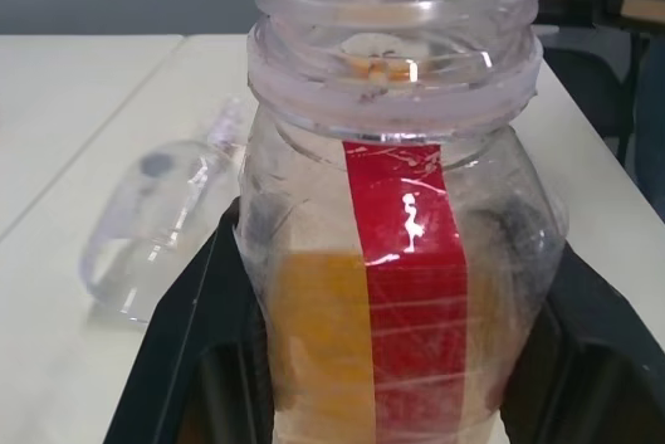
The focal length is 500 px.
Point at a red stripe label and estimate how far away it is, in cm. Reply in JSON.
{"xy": [412, 254], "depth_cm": 5.7}
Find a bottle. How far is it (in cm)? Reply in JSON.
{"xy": [441, 273], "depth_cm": 5.7}
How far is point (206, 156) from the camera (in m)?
0.271
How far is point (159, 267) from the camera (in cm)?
27.4
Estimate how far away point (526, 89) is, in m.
0.064
